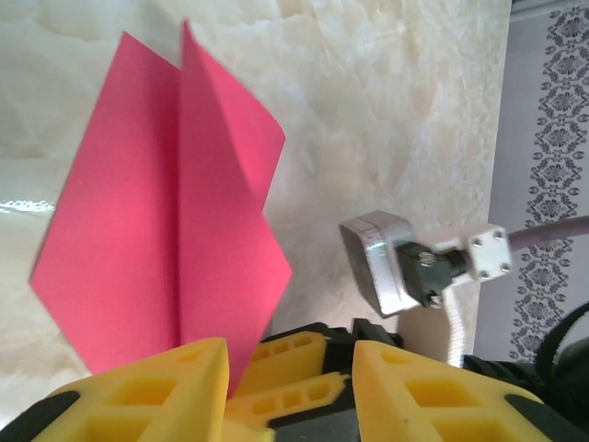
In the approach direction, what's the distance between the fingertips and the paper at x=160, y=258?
2.8 inches
